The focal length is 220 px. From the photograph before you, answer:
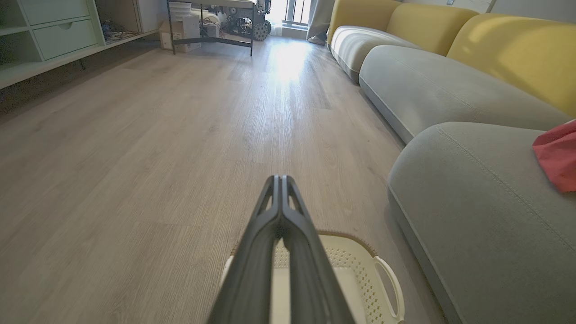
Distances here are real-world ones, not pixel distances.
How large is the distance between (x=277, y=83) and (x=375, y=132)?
0.812m

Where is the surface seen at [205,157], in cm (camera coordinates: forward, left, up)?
(85.2, 30.9, -0.8)

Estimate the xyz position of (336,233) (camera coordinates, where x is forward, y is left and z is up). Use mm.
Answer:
(461, -107, -165)

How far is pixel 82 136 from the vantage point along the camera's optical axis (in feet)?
2.836

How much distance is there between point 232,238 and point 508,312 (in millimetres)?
564

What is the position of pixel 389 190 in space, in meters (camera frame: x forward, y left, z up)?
(0.663, -0.315, -0.107)

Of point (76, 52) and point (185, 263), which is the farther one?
point (76, 52)

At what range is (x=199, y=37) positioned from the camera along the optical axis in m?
2.037

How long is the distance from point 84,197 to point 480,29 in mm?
2131

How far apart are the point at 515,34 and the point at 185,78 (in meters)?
1.958

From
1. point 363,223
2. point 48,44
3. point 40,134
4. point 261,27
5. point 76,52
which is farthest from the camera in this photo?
point 261,27

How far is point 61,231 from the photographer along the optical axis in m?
0.543

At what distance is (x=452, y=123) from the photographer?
55.7 centimetres

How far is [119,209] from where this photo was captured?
0.618m

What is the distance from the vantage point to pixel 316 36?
10.097 feet

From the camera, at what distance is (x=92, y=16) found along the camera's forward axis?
1.213 metres

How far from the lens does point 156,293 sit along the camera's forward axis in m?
0.463

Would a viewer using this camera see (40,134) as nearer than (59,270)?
No

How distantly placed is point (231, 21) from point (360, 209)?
10.376 ft

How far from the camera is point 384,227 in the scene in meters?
0.682

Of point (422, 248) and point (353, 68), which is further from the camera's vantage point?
point (353, 68)

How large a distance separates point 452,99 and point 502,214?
2.001 feet

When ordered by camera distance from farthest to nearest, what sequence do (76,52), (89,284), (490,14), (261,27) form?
(261,27) > (490,14) > (76,52) > (89,284)
